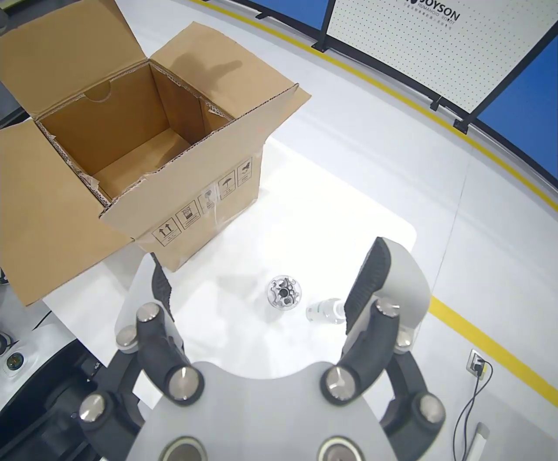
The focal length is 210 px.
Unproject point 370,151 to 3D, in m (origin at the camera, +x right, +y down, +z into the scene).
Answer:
(0.688, -0.544, 1.513)

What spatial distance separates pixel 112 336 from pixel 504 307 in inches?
72.59

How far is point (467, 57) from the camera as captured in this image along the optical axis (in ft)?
4.690

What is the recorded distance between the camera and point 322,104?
165.1cm

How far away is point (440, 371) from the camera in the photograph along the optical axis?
0.964 metres

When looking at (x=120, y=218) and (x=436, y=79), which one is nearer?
(x=120, y=218)

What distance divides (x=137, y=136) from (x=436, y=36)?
2.231 meters

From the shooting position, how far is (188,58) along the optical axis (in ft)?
1.218

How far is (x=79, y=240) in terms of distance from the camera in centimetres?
22.9

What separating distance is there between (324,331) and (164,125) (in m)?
0.583

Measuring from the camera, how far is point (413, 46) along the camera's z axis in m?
1.591

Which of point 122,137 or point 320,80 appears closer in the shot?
point 122,137

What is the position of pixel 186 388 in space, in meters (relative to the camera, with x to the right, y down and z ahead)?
(-0.022, 0.040, 0.051)

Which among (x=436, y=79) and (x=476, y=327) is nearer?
(x=476, y=327)

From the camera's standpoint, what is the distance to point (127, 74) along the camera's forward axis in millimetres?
373

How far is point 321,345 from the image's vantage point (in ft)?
1.221

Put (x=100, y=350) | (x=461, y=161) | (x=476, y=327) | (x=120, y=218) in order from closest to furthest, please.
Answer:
(x=120, y=218) < (x=100, y=350) < (x=476, y=327) < (x=461, y=161)

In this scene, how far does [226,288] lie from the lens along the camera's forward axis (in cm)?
39.2

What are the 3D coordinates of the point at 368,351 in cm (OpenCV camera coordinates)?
(2.9, 3.9, 6.5)

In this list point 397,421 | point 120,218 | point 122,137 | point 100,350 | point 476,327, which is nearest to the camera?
point 397,421

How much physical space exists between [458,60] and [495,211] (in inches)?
47.22

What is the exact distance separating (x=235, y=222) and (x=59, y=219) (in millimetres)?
273

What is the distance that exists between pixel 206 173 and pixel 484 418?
5.324 feet
